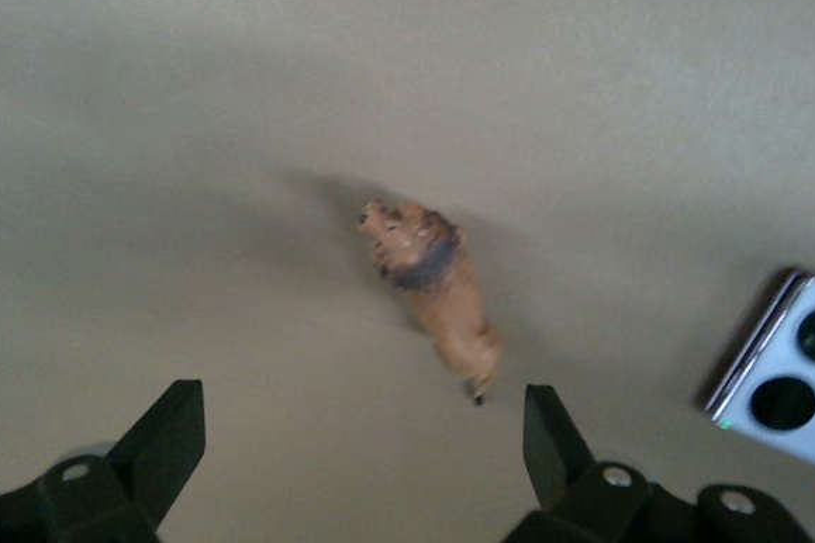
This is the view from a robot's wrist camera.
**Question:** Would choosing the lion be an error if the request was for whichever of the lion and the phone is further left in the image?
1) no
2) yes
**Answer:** 1) no

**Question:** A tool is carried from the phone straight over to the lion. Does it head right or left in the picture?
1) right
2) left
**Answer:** 2) left

